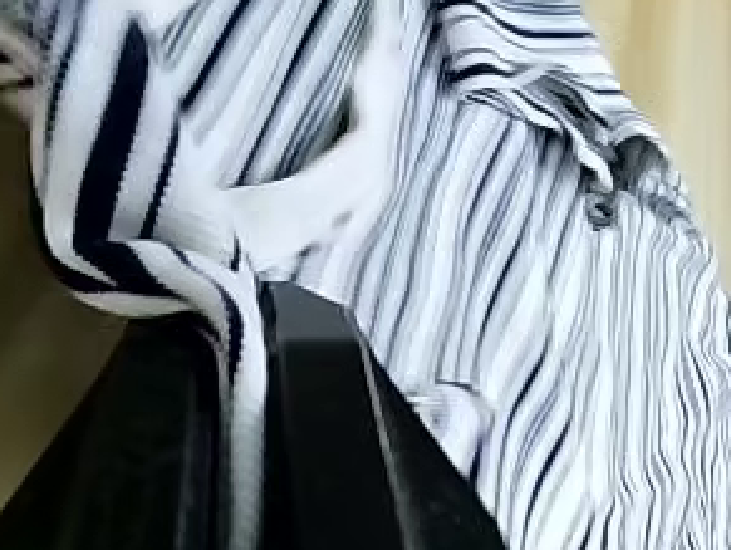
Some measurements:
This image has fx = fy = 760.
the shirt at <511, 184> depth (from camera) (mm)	222
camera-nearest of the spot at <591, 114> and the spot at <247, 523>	spot at <247, 523>
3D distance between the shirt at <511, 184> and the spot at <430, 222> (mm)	43
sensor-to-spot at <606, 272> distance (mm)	266
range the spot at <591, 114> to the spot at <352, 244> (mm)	130
